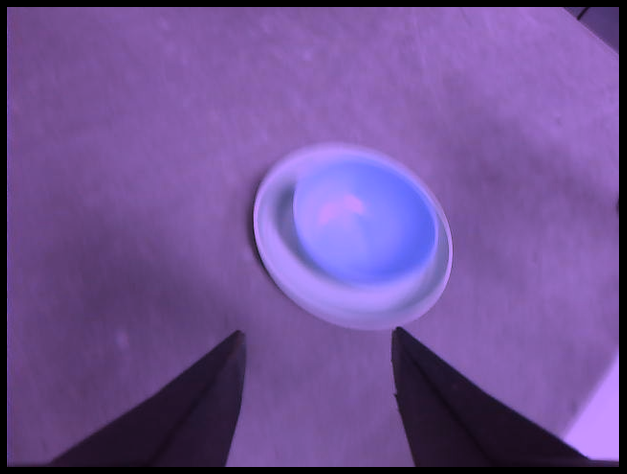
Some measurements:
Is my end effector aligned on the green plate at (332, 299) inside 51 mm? No.
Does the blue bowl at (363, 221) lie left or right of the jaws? Right.
